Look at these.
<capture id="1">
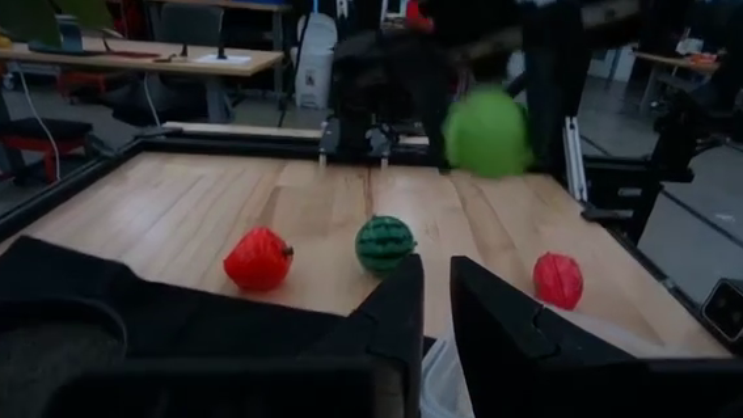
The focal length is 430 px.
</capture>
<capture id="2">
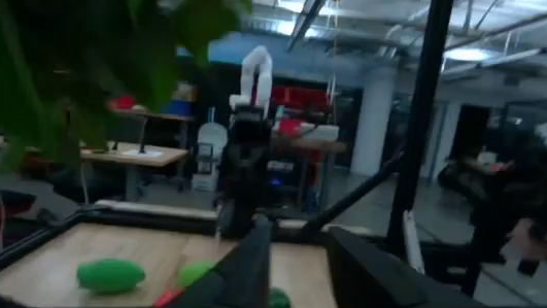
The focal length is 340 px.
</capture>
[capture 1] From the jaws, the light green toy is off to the right as seen in the photo.
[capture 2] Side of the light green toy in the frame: left.
